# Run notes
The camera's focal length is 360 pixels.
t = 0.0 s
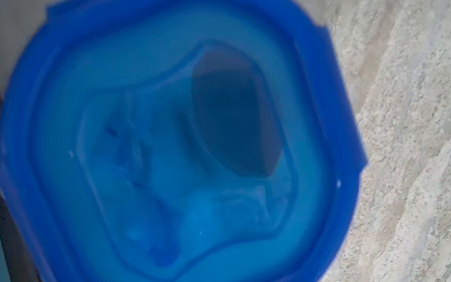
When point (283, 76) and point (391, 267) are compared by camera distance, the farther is point (391, 267).
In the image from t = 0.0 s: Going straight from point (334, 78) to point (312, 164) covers 20 mm.
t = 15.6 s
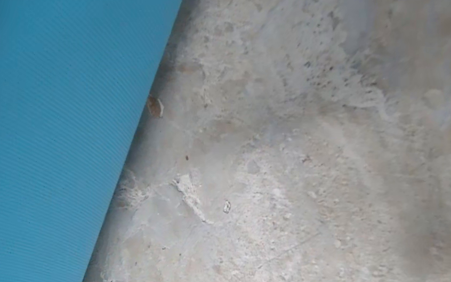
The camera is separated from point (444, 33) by 120 mm.
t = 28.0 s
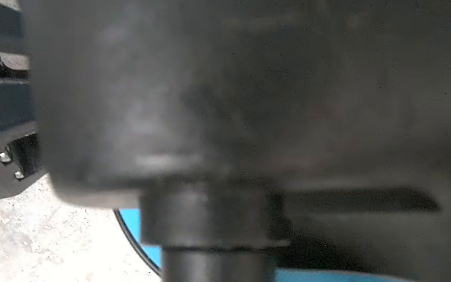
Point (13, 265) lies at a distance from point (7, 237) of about 19 mm.
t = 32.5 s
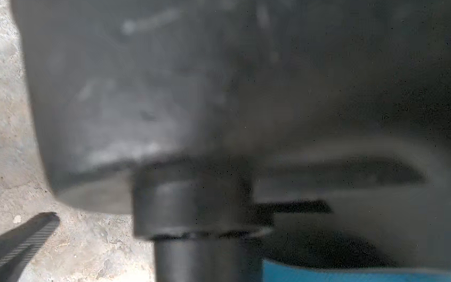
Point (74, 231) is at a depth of 285 mm.
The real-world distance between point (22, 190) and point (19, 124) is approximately 56 mm.
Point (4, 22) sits 349 mm from the camera.
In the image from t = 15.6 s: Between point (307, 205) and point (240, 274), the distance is 42 mm.
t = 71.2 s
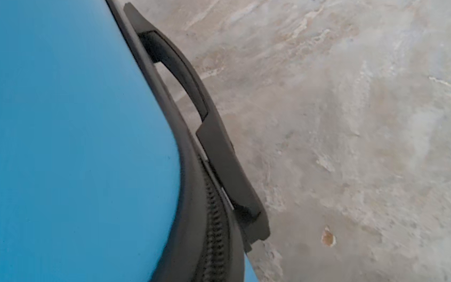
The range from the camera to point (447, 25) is 286 mm.
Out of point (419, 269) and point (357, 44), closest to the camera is point (419, 269).
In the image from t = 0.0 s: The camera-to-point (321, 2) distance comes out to 245 mm.
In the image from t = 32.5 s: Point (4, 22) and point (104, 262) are 236 mm apart.
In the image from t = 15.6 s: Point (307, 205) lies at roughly 138 mm from the camera.
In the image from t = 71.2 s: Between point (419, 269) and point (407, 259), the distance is 7 mm.
